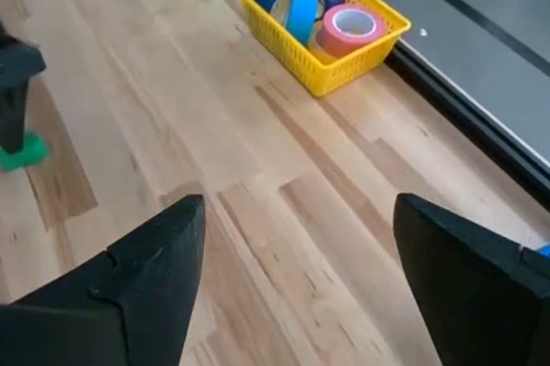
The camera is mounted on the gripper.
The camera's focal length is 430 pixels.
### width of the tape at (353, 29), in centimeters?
approximately 6.3cm

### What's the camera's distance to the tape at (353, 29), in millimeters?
approximately 431mm

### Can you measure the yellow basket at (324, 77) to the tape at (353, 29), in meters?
approximately 0.076m

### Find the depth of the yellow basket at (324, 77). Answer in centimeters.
approximately 38.9cm

